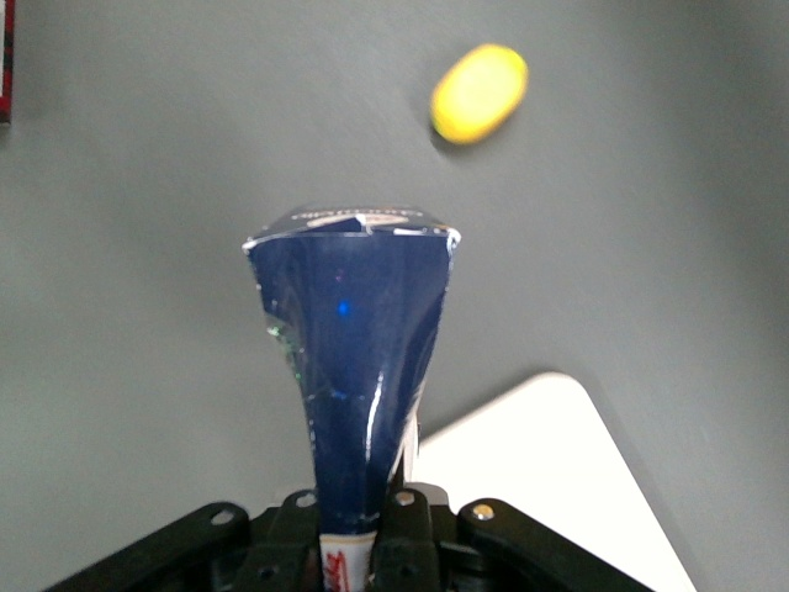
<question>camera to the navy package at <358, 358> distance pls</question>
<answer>10.6 cm</answer>
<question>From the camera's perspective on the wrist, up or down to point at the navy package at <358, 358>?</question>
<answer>up</answer>
